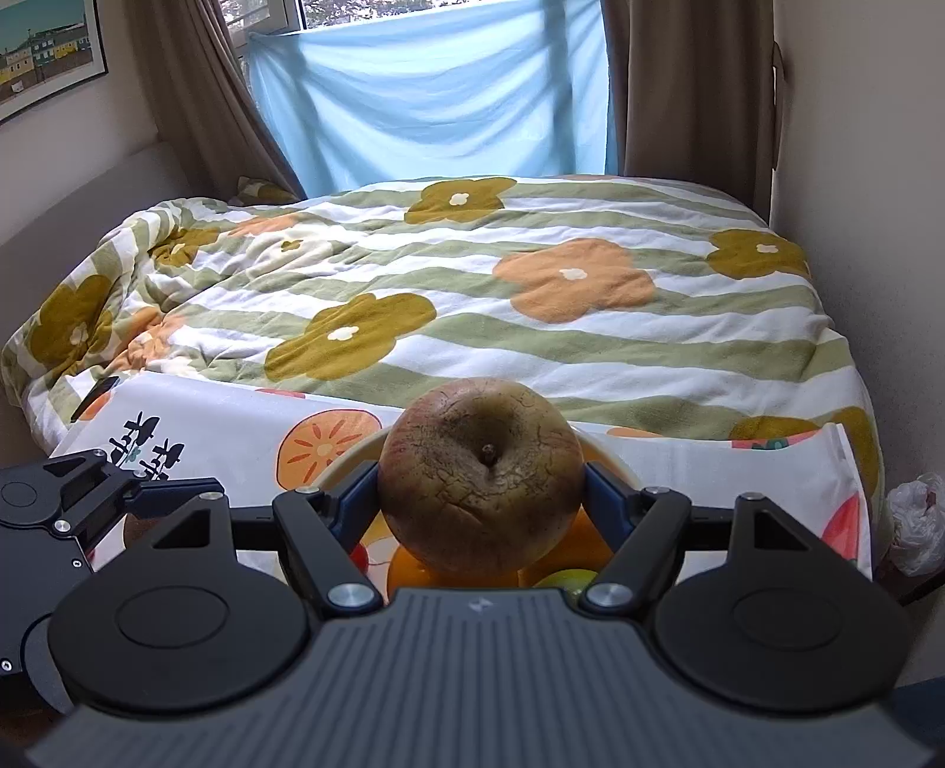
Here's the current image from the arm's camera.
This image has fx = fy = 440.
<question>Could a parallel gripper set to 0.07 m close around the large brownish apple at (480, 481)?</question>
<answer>yep</answer>
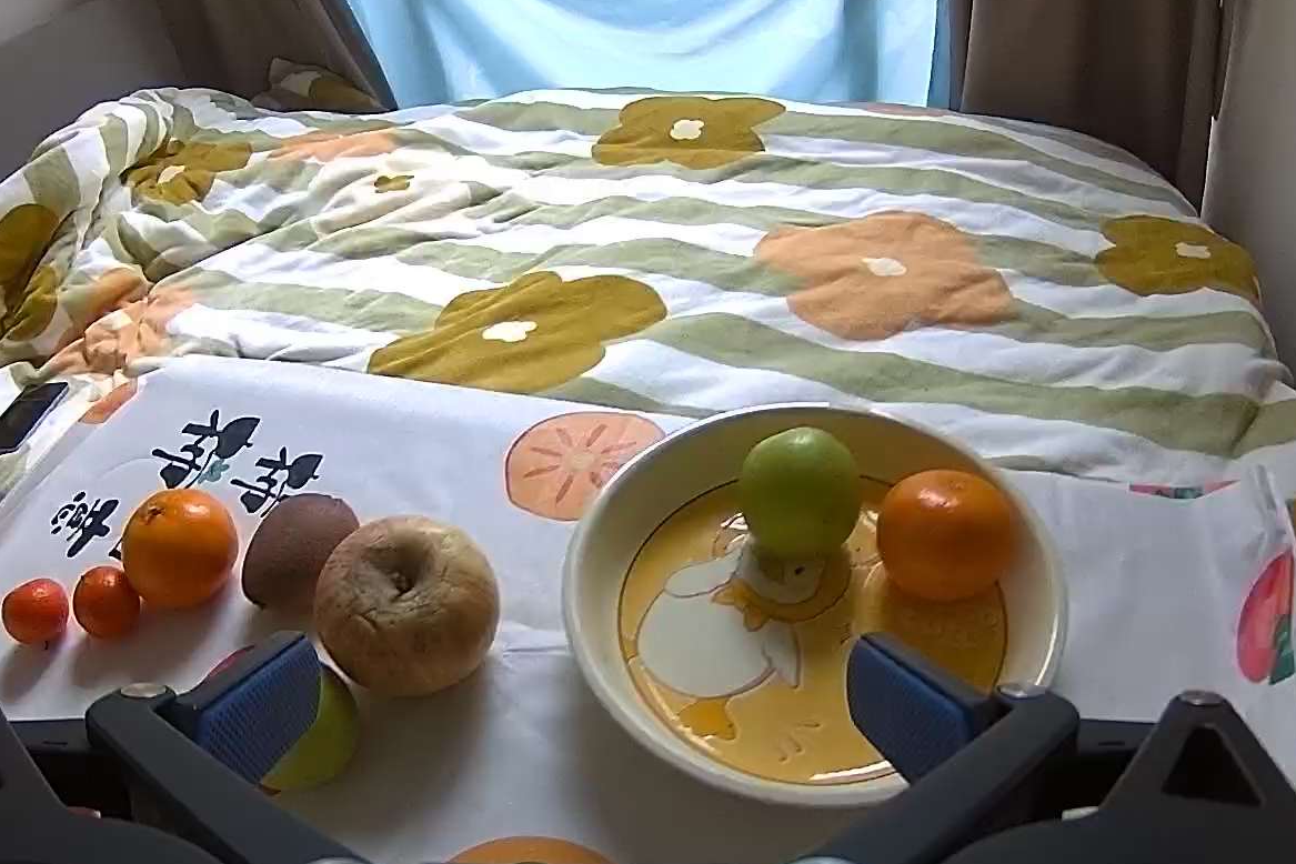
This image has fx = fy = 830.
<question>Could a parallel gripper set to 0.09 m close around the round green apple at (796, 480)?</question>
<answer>yep</answer>
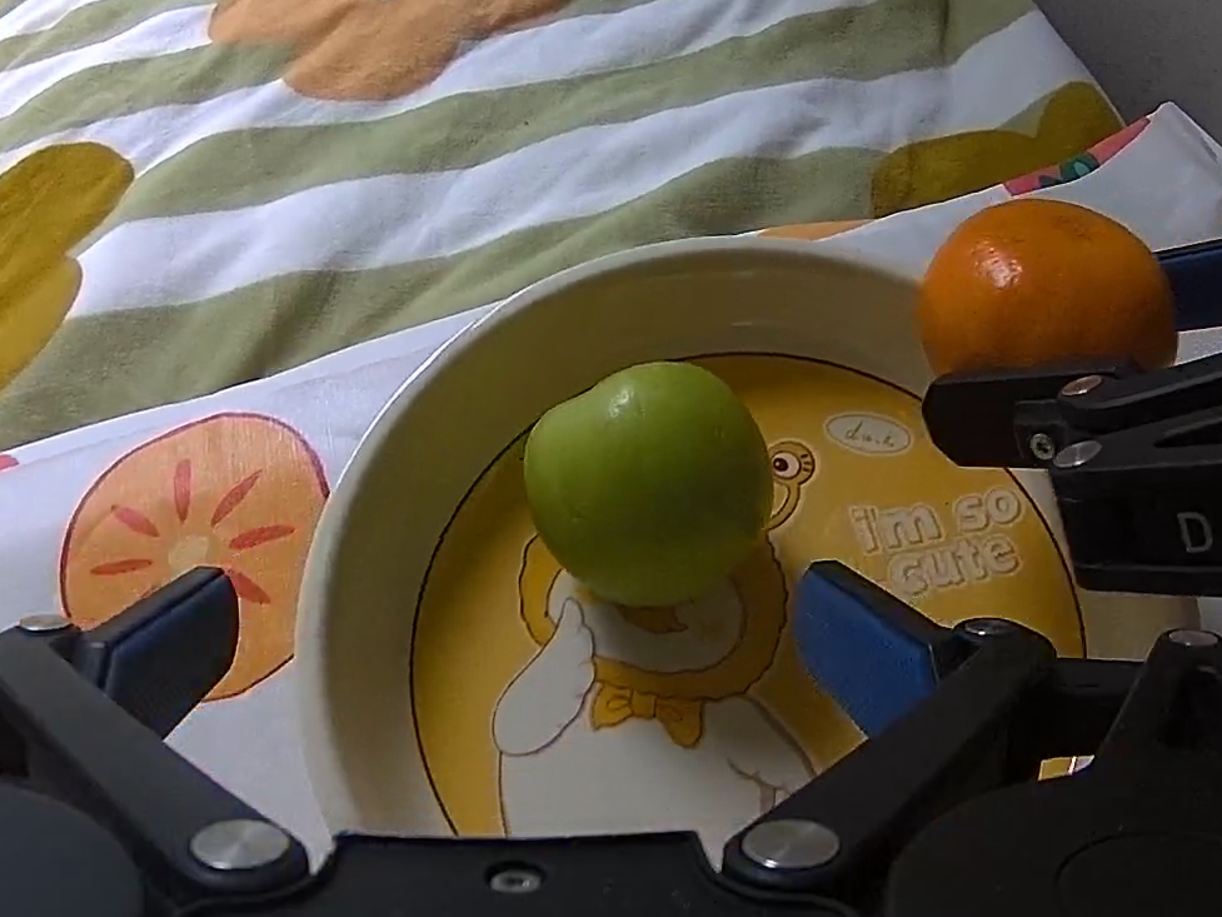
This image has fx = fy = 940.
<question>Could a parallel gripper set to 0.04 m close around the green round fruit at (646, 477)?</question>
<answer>nope</answer>
